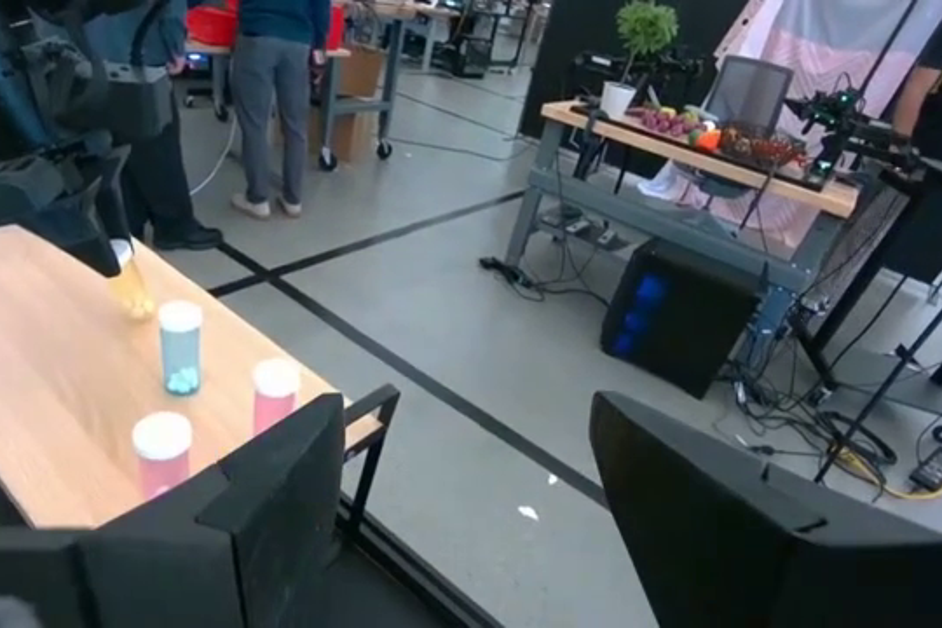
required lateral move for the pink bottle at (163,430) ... Left.
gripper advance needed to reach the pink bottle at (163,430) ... 146 mm.
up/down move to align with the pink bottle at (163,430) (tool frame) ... 95 mm down.
